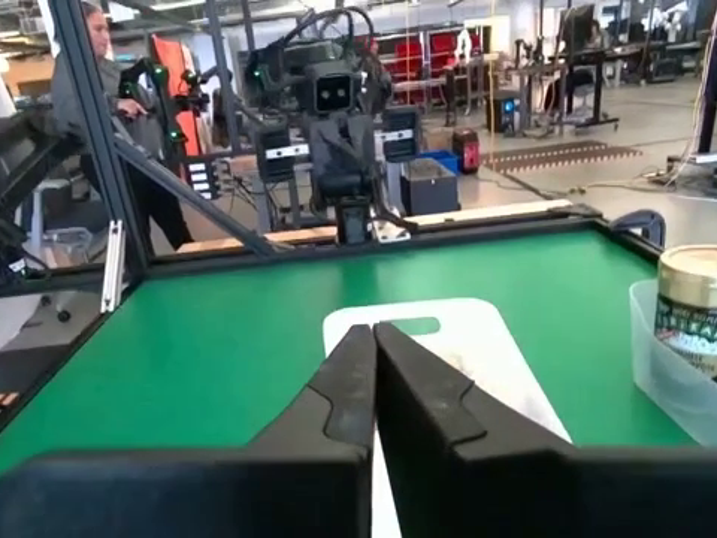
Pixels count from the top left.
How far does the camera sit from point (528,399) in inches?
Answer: 11.9 inches
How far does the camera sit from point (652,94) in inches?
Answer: 195.4 inches
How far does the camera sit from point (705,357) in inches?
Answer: 14.1 inches
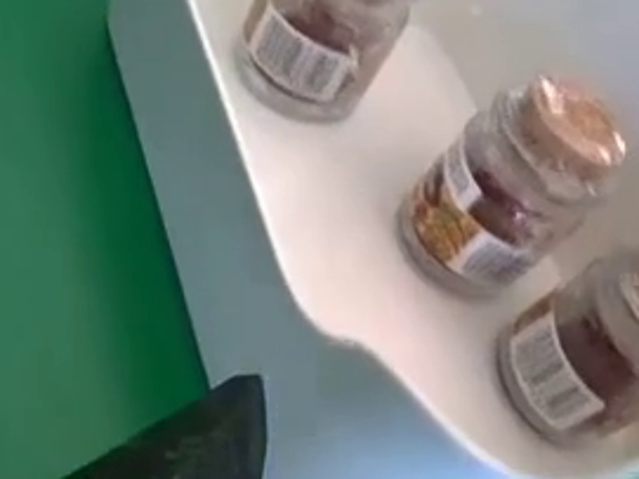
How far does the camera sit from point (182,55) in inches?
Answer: 6.5 inches
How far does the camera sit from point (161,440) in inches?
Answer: 3.4 inches
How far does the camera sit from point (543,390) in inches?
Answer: 7.6 inches
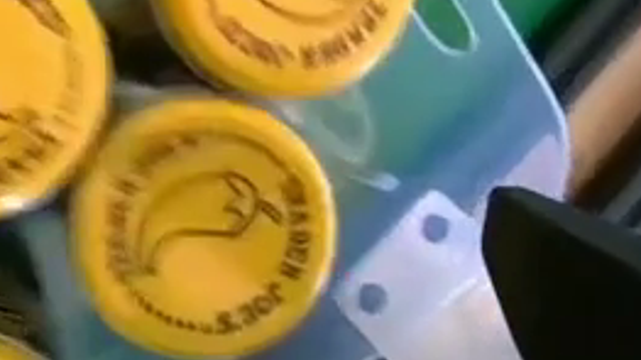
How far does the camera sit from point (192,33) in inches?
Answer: 5.4 inches
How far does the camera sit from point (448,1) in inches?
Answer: 11.0 inches
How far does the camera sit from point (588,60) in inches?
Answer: 11.7 inches
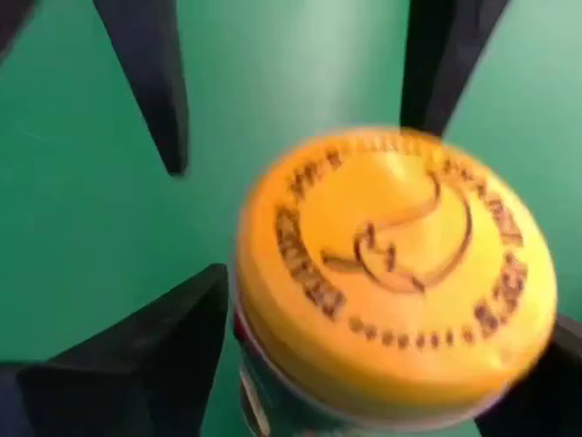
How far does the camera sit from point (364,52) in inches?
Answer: 11.2 inches
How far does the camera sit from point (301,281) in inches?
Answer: 2.3 inches
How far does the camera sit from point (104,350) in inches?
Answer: 2.4 inches
